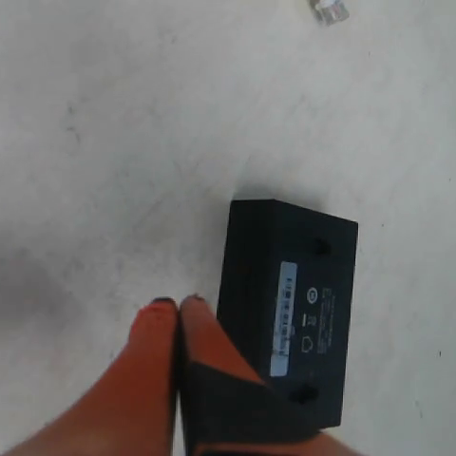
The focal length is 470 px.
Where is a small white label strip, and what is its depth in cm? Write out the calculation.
Pixel: (284, 301)
Opposite edges: (278, 376), (288, 262)
Apparent size = √((288 - 278)² + (376 - 262)²) = 114 px
Physical size ≈ 4.1 cm
Distance = focal length × physical size / apparent size = 470 × 4.1 / 114 = 16.9 cm
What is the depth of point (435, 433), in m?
0.285
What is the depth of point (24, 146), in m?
0.139
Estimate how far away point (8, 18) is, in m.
0.137
